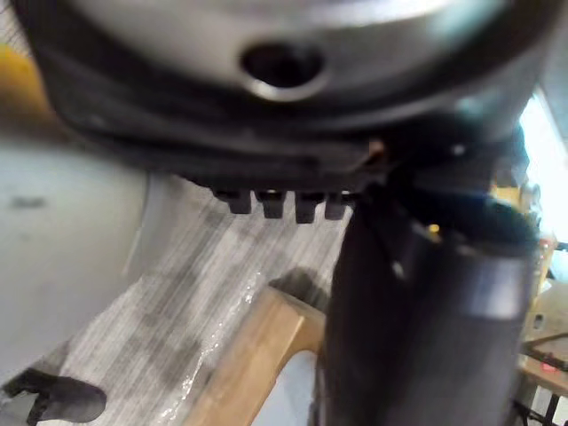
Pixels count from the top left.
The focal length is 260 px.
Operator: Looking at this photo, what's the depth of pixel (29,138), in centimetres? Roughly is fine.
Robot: About 7 centimetres.
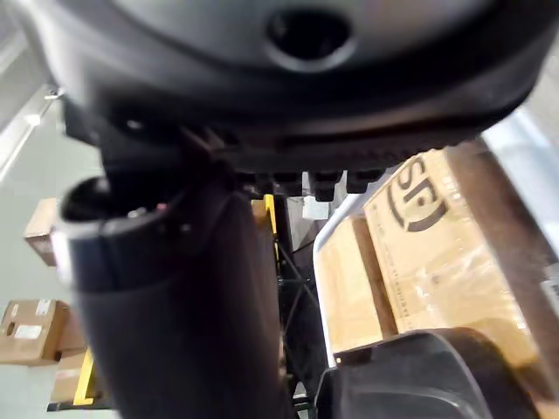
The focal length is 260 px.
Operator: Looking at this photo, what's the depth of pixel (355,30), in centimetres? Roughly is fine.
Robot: About 4 centimetres.
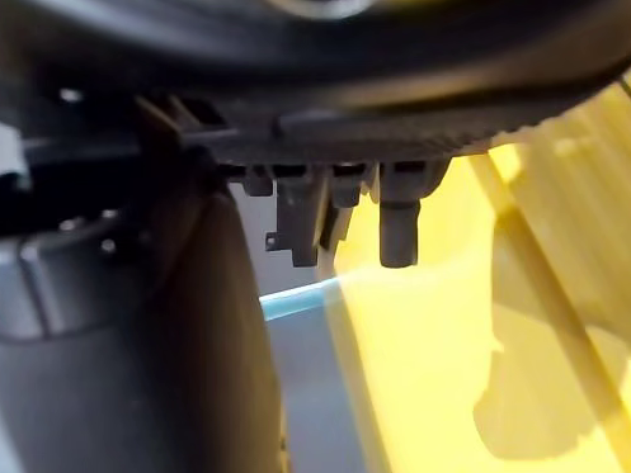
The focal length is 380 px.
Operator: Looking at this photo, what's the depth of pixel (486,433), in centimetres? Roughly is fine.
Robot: About 15 centimetres.
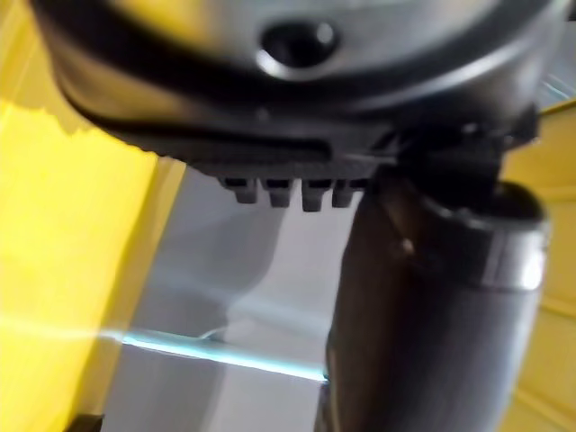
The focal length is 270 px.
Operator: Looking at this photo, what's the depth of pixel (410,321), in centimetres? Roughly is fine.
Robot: About 5 centimetres.
